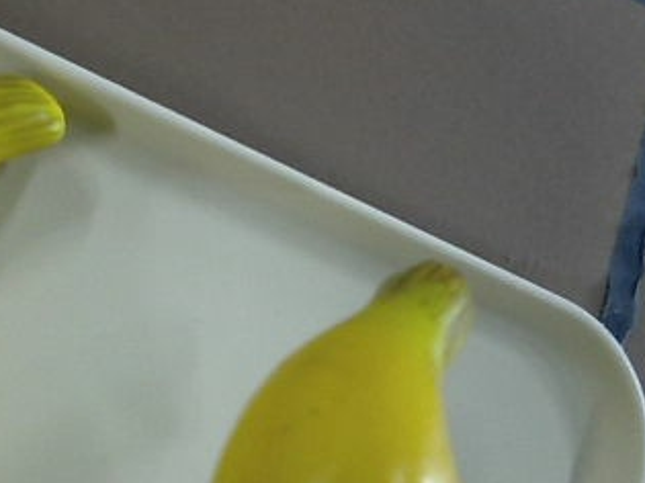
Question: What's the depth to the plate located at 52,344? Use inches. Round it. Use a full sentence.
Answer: The plate located at 52,344 sits 8 in from the camera.

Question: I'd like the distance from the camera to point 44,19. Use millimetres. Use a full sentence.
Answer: The z-distance from the camera to point 44,19 is 199 mm.

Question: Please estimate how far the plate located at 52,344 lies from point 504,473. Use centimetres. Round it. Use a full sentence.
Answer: The segment joining the plate located at 52,344 and point 504,473 has a length of 11 cm.

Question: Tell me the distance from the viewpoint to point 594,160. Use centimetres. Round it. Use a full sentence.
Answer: Point 594,160 sits 25 cm from the camera.

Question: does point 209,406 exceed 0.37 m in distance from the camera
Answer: no

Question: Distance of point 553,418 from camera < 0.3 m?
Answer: yes

